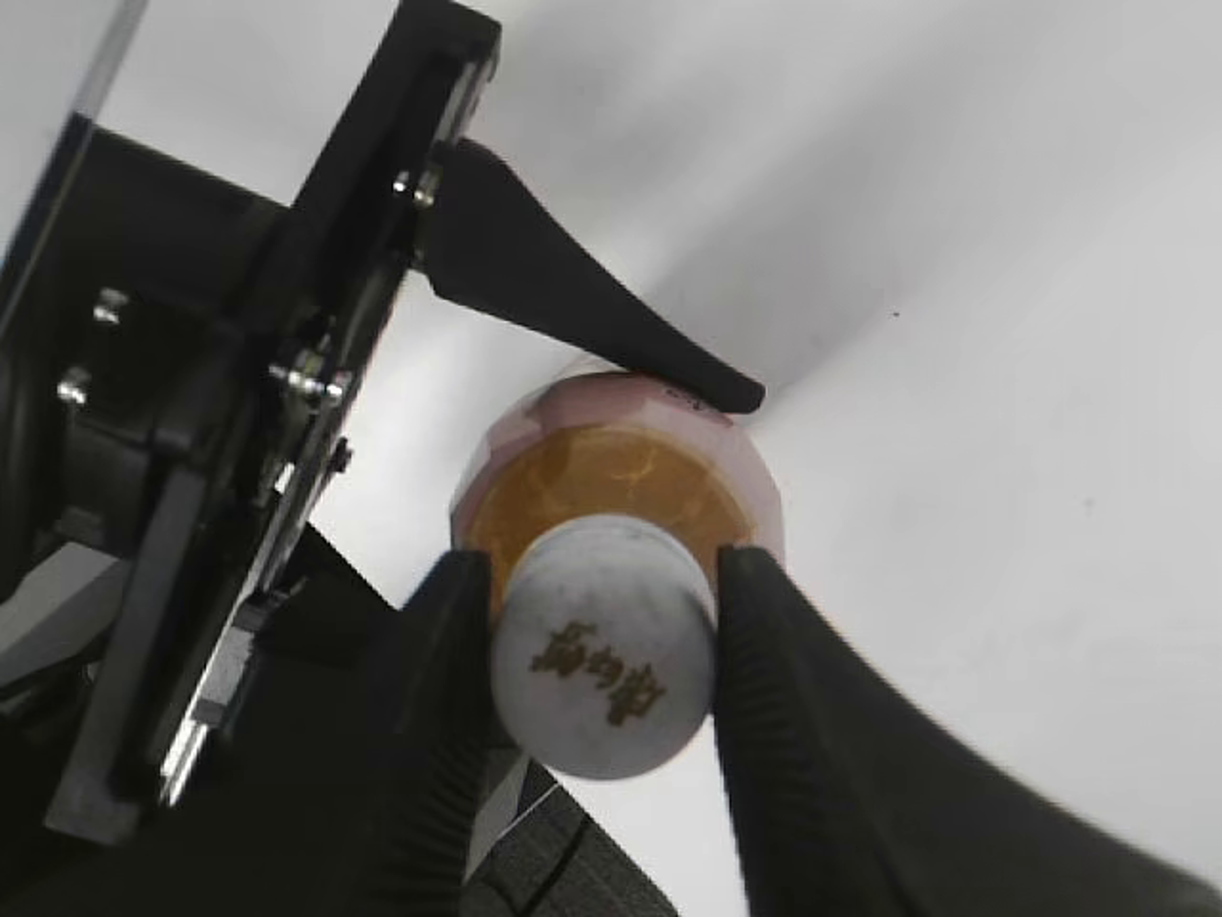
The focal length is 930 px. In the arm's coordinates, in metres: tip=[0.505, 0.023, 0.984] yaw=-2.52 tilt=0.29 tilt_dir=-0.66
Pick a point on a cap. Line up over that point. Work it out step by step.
Cap: pixel (602, 646)
Going straight down, the gripper lands at: (606, 620)
Error right in the image ~ 0.001 m
Error up in the image ~ -0.001 m
Image right, in the arm's axes = (cos(yaw), sin(yaw)) = (cos(-2.52), sin(-2.52)) = (-0.813, -0.582)
Image up, in the arm's axes = (-sin(yaw), cos(yaw)) = (0.582, -0.813)
Move = error right * image right + error up * image up = 0.001 * (-0.813, -0.582) + (-0.001) * (0.582, -0.813) = (-0.001, 0.000) m
Target = tip + move = (0.505, 0.023) + (-0.001, 0.000) = (0.504, 0.023) m
Length of the move = sqrt((-0.001)**2 + 0.000**2) = 0.001 m
Lined up before moving (within 0.02 m)? 0.001 < 0.02, so yes
